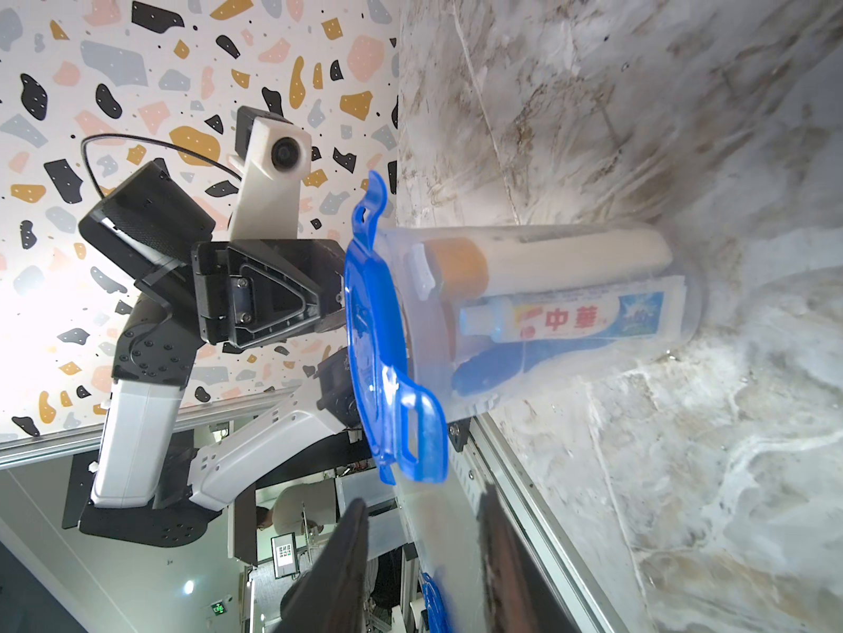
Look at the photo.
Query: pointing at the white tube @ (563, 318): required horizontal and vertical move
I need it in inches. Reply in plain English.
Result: The gripper is lined up with the white tube @ (563, 318) once it moves 2.3 inches to the right and 0.8 inches up.
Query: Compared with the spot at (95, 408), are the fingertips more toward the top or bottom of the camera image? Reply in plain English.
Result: The fingertips are nearer the bottom of the camera image than the spot at (95, 408).
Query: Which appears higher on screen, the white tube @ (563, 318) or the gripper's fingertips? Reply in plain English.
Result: In the 2D image, the white tube @ (563, 318) appears higher than the gripper's fingertips.
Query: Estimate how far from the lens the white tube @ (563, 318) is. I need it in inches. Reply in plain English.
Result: The white tube @ (563, 318) appears at a camera distance of 5.8 inches.
